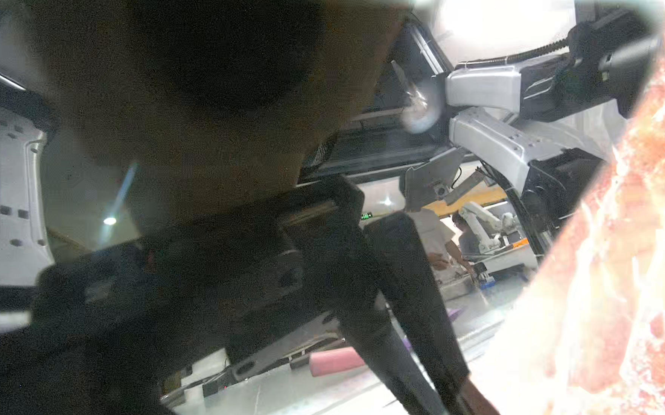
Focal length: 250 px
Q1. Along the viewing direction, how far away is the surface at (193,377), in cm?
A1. 7.1 cm.

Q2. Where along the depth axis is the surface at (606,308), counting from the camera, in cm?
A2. 13.6 cm.

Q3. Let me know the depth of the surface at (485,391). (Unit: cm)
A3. 12.4 cm.

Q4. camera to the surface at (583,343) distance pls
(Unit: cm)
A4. 13.3 cm.

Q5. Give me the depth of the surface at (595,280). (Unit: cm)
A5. 13.5 cm.

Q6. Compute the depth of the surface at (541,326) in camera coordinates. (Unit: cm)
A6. 13.0 cm.

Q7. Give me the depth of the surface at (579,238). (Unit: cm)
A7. 13.5 cm.

